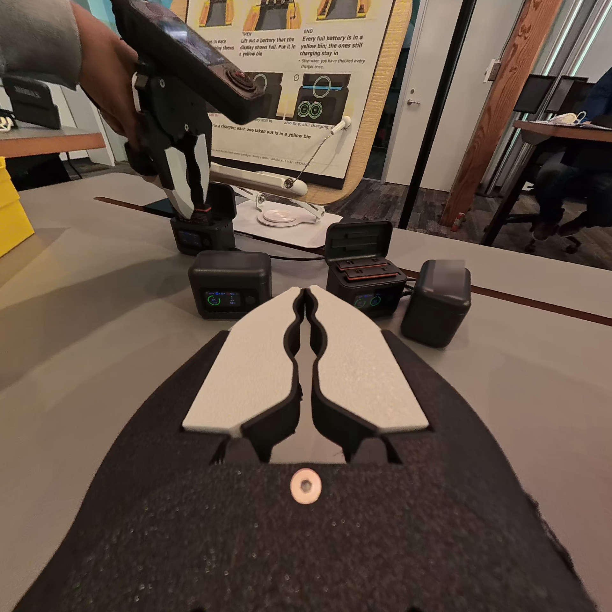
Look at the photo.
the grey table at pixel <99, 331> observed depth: 249mm
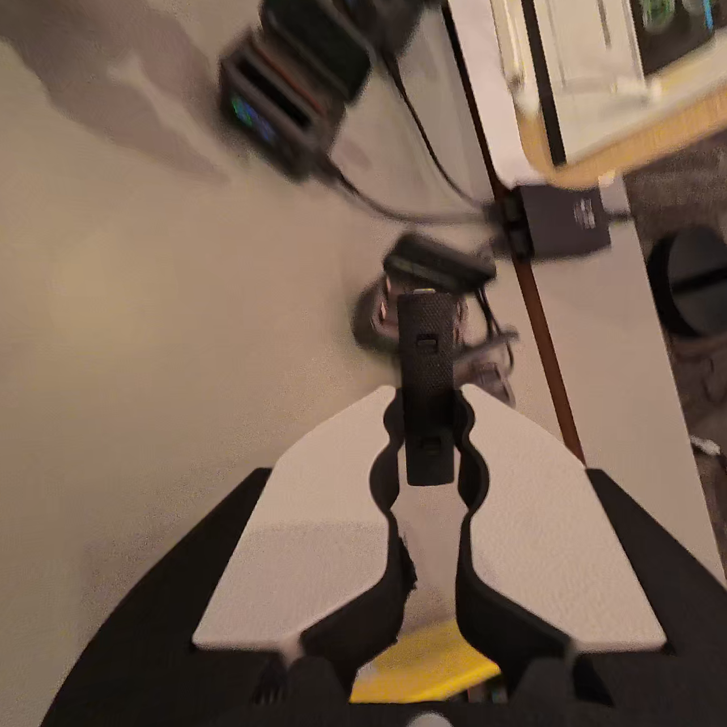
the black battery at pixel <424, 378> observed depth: 134mm
